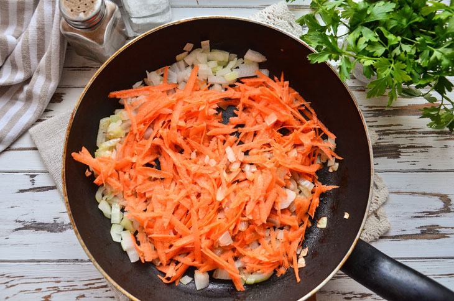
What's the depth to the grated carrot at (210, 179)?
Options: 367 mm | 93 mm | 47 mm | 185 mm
367 mm
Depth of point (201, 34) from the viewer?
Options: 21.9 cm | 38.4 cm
38.4 cm
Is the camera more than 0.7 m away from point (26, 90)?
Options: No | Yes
No
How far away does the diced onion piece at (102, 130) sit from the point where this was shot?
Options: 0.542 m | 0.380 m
0.380 m
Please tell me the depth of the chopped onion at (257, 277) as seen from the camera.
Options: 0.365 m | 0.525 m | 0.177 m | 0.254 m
0.365 m
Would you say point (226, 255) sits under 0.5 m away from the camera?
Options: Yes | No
Yes
